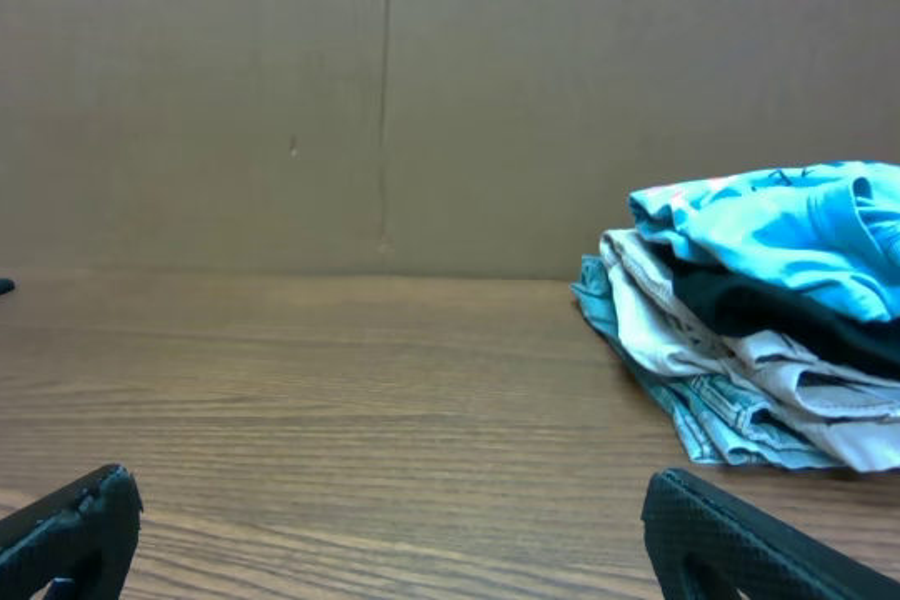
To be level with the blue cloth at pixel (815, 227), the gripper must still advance 22.5cm.
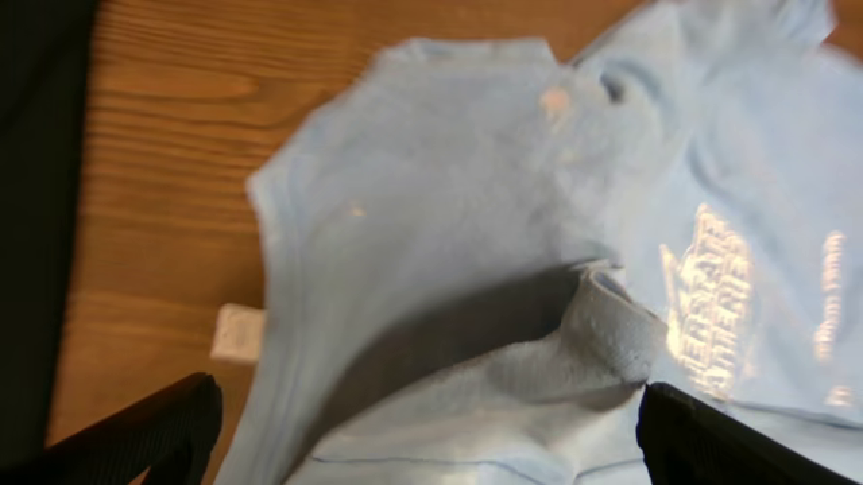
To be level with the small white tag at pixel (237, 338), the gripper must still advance 11.1cm.
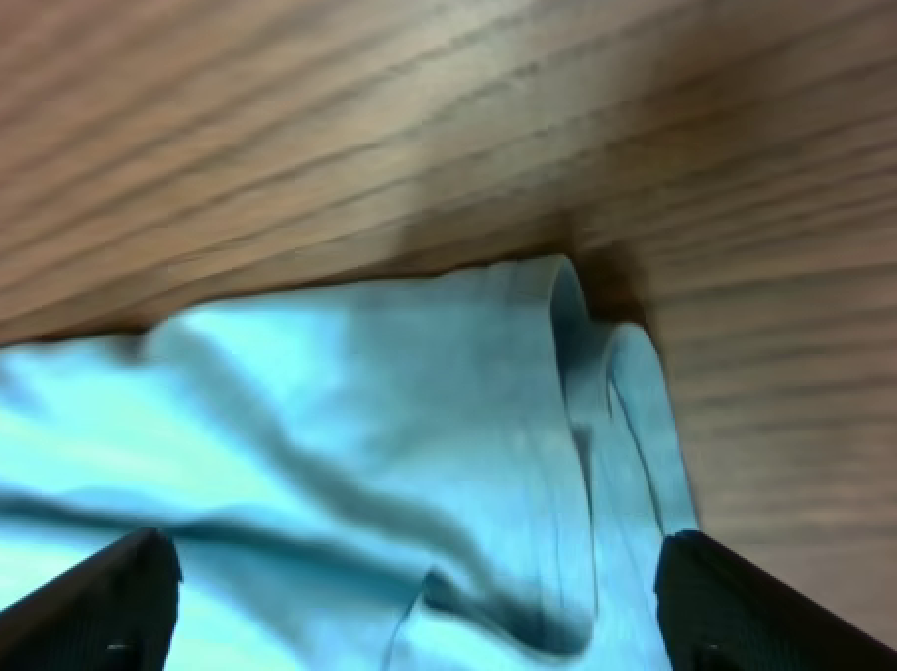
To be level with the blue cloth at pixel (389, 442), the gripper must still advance 6.2cm.
